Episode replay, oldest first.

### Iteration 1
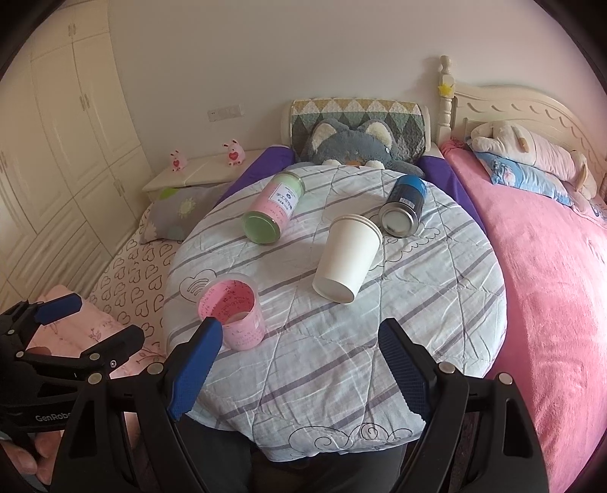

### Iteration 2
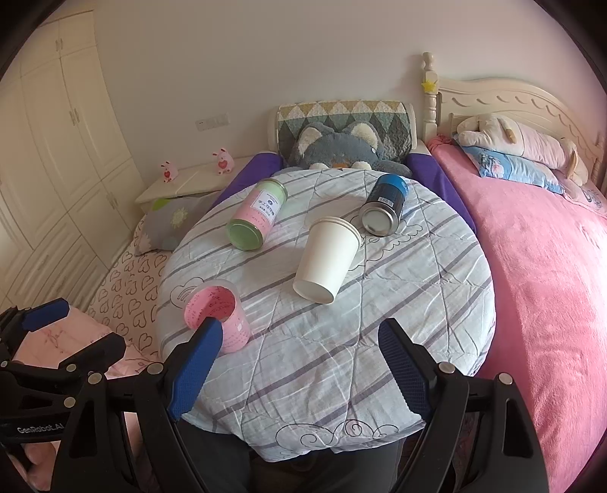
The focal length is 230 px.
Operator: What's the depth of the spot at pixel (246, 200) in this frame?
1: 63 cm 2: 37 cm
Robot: 2
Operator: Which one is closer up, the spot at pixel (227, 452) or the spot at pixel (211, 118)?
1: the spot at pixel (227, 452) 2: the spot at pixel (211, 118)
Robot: 1
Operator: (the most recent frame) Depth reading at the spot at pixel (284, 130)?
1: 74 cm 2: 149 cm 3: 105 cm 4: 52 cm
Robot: 3
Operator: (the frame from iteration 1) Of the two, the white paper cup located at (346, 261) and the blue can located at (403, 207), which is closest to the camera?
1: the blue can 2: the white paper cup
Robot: 2
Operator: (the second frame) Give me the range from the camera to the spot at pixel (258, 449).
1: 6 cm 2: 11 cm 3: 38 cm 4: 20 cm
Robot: 4
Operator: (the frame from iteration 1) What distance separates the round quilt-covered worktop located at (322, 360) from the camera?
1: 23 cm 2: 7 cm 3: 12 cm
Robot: 1
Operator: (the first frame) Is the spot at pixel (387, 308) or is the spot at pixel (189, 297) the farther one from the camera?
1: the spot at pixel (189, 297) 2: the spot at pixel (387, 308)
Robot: 1
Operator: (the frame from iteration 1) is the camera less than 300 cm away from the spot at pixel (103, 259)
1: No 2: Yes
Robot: 2
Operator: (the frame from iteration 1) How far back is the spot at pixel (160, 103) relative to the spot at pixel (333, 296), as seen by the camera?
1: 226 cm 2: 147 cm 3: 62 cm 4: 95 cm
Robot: 4
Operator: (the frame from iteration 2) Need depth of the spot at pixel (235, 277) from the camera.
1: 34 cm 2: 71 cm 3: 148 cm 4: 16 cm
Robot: 1
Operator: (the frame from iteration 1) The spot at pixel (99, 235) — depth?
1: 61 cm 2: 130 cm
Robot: 2
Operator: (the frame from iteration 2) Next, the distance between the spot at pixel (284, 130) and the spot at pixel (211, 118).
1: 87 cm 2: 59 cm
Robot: 2
